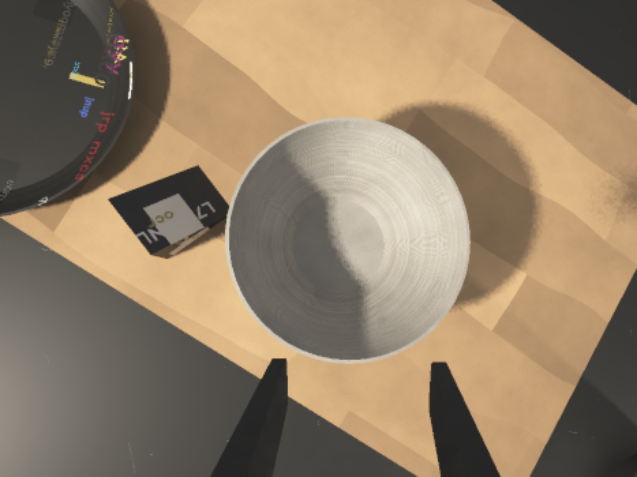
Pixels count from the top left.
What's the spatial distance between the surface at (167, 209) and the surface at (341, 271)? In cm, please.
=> 12 centimetres
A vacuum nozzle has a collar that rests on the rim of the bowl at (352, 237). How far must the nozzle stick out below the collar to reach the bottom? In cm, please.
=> 6 centimetres
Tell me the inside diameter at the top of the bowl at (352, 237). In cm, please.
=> 14 centimetres
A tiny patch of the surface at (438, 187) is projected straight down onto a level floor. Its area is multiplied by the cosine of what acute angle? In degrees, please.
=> 68 degrees
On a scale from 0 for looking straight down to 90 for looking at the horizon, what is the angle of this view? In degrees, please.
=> 7 degrees
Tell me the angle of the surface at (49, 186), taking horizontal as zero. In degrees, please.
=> 38 degrees
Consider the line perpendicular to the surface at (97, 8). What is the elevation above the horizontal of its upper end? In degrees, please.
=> 51 degrees
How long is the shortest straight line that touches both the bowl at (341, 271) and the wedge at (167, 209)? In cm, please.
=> 4 centimetres
